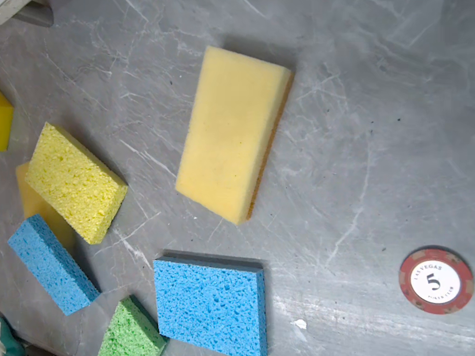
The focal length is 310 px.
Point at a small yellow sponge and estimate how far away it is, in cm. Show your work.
Position in the image: (68, 177)
Endpoints: (34, 150), (112, 218)
Span in pixels = sqrt((112 - 34)^2 + (218 - 150)^2) = 103 px
Actual span: about 12.3 cm
Depth = focal length * actual span / span in pixels = 310 * 12.3 / 103 = 37.0 cm
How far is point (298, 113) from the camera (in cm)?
22.9
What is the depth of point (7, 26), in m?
0.434
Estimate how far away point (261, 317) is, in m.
0.258
